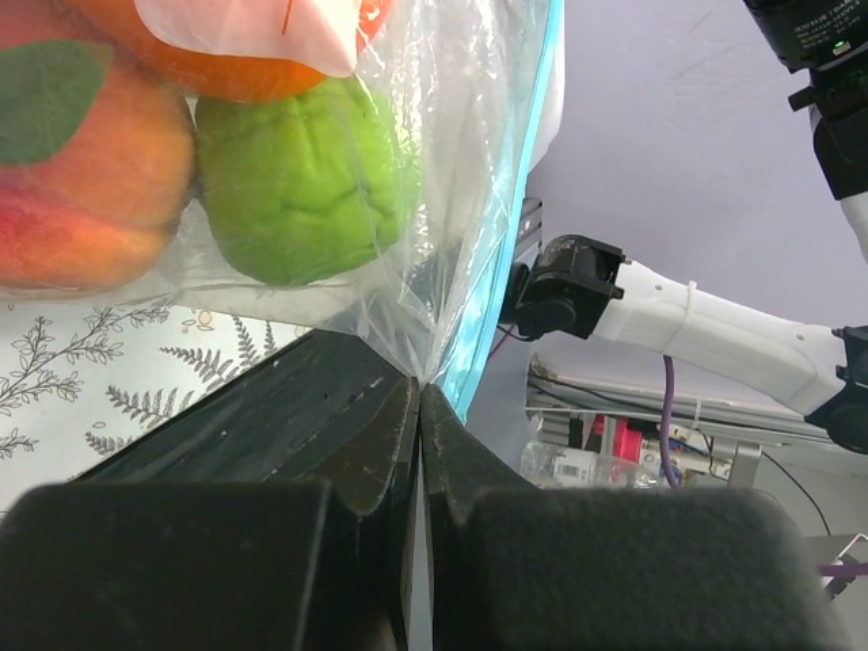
estimated width of the food at pixel [312, 175] - 5.5 cm
